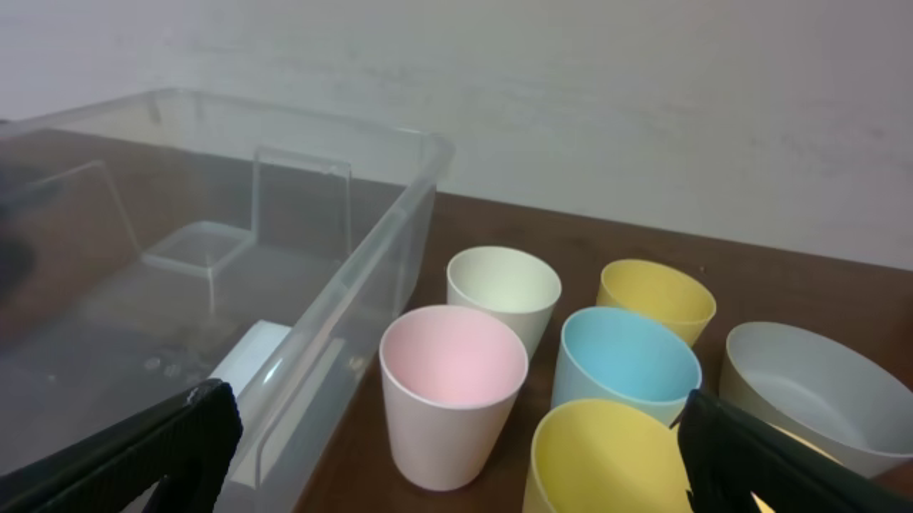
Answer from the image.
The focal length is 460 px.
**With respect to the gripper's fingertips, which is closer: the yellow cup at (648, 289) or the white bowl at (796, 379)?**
The yellow cup.

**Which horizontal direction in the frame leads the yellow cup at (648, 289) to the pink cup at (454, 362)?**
Left.

